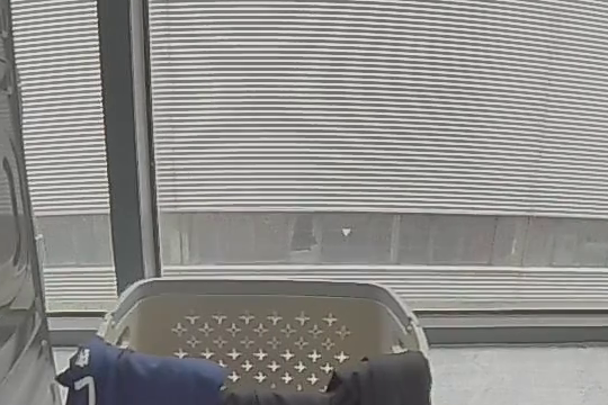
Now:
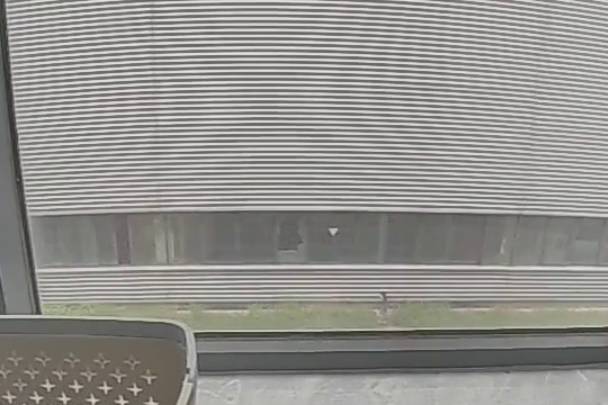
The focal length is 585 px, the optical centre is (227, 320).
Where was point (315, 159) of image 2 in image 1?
[425, 152]
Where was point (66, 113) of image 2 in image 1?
[203, 101]
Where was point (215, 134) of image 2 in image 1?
[339, 127]
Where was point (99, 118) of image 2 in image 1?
[233, 108]
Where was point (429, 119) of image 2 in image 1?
[523, 120]
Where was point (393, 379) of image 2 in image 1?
[488, 352]
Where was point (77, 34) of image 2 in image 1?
[216, 29]
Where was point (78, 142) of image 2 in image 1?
[211, 129]
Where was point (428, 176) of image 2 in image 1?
[520, 170]
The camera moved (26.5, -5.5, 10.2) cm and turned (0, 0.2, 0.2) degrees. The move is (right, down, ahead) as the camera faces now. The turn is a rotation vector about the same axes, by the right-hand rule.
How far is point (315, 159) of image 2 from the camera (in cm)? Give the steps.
Match in image 1: (425, 152)
Lens distortion: too large to triangulate
Depth ≈ 117.5 cm
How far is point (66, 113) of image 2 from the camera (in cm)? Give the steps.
Match in image 1: (203, 101)
Lens distortion: too large to triangulate
Depth ≈ 112.7 cm
